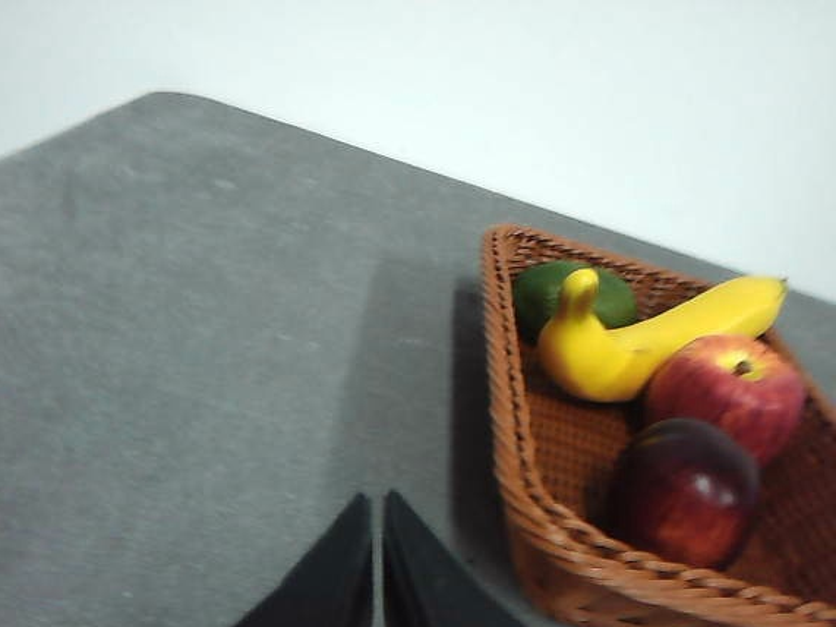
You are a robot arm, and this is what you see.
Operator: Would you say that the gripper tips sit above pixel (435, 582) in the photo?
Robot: yes
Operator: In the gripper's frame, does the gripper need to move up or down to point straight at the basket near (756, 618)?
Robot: down
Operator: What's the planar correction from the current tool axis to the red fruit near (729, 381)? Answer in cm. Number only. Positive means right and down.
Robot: (17.0, 5.6)
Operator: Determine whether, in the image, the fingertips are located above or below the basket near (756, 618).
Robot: above
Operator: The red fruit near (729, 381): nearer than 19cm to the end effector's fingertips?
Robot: no
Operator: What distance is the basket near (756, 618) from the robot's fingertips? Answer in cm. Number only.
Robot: 16.2
